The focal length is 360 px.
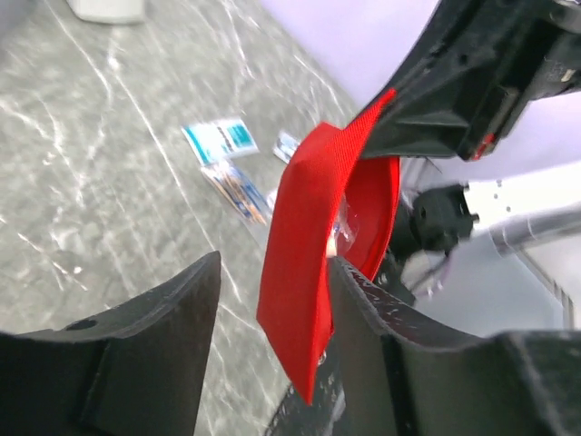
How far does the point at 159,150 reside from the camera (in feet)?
1.46

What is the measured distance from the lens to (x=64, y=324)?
12.61 inches

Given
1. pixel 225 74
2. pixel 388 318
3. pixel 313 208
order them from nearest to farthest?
pixel 388 318, pixel 313 208, pixel 225 74

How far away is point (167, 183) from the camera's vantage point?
0.43 meters

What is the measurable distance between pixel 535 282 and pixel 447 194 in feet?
1.72

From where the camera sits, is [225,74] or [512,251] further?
[512,251]

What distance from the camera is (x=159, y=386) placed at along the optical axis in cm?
7.6

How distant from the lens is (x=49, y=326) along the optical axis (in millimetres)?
315

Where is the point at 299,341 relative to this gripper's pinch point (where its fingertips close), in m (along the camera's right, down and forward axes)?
(0.012, 0.053, 0.057)

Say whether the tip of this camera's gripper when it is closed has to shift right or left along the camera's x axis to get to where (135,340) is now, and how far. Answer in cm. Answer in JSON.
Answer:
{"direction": "left", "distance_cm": 2.2}

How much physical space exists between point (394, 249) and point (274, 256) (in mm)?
379

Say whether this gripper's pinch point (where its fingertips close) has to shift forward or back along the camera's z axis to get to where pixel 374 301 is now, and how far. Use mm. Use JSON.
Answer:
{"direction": "back", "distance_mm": 55}

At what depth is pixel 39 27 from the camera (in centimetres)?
42.9

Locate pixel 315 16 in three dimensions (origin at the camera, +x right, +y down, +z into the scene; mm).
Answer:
(52, -405, 701)

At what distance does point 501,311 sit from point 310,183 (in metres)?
0.67

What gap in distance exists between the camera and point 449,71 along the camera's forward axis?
0.19m

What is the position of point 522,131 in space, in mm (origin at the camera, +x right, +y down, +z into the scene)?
(441, -169, 665)

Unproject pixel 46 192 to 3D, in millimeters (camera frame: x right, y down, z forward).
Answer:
(-247, -29, 358)

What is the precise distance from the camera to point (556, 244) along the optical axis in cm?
81.1

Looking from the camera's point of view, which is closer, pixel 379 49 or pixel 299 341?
pixel 299 341

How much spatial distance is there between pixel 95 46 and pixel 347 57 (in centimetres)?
46.7

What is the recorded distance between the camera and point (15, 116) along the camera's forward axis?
0.37 metres

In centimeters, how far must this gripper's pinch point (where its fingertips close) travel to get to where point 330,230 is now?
5.3

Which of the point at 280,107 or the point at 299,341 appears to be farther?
the point at 280,107

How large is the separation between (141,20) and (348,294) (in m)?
0.57

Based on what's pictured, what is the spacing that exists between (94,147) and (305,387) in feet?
1.17

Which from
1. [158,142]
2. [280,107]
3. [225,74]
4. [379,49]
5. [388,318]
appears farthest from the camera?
[379,49]
